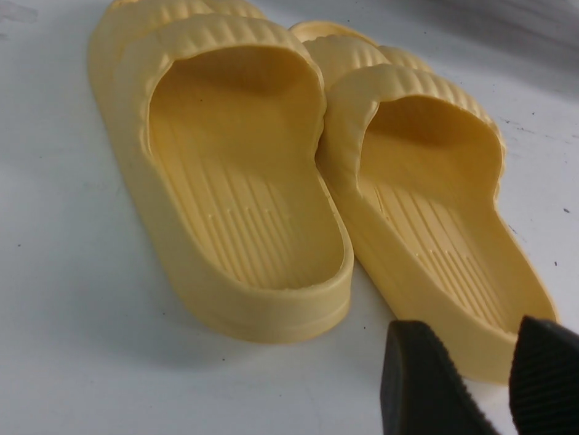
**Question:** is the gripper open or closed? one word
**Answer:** Open

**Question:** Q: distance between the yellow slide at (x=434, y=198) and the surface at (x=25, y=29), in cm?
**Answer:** 23.9

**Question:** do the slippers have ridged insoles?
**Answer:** Yes, the insoles have raised lines running along them.

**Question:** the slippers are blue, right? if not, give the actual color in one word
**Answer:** Yellow

